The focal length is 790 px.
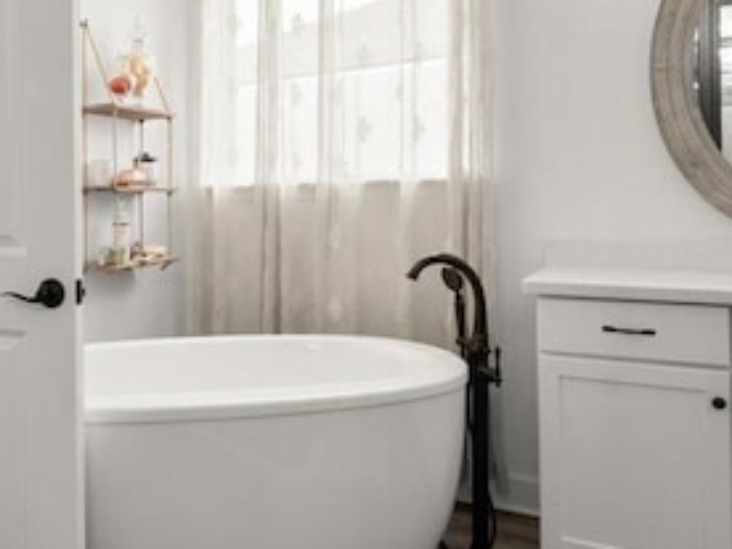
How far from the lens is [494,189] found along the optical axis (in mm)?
3029

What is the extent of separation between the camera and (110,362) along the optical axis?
8.64 ft

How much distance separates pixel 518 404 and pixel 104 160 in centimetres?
179

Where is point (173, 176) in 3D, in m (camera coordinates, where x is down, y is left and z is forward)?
(-0.43, 0.85, 3.39)

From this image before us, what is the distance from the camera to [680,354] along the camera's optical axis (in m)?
2.34

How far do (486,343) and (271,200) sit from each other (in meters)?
1.08

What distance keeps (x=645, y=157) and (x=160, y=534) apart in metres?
1.98

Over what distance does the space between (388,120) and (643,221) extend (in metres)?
0.94

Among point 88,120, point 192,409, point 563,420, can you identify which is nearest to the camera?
point 192,409

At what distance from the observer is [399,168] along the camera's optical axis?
3.11 metres

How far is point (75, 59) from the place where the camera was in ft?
5.31

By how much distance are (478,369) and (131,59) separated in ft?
5.55

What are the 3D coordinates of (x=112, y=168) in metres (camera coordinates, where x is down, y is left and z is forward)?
(-0.43, 1.02, 3.05)

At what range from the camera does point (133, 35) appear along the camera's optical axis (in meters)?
3.12

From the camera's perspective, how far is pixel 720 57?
2.74 m

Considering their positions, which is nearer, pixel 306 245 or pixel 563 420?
pixel 563 420

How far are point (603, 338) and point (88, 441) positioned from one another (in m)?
1.44

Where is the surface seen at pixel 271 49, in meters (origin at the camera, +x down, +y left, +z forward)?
(-0.93, 0.39, 3.19)

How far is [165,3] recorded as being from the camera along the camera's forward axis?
3.32 metres

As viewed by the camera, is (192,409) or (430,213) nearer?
(192,409)

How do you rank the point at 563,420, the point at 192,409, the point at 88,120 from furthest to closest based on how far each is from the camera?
the point at 88,120, the point at 563,420, the point at 192,409

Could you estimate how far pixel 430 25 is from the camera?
3027 millimetres
